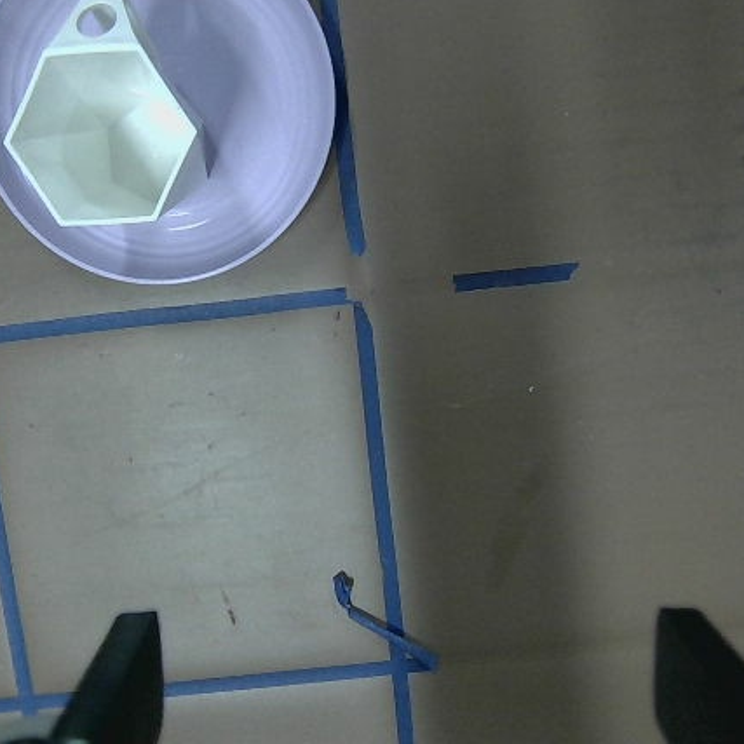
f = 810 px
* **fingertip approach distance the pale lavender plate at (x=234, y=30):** 0.31m
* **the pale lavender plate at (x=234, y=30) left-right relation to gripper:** left
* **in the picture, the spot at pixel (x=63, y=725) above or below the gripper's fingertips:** below
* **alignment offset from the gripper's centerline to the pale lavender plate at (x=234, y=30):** left by 0.08m / up by 0.19m
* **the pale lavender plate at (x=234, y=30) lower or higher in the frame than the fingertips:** higher
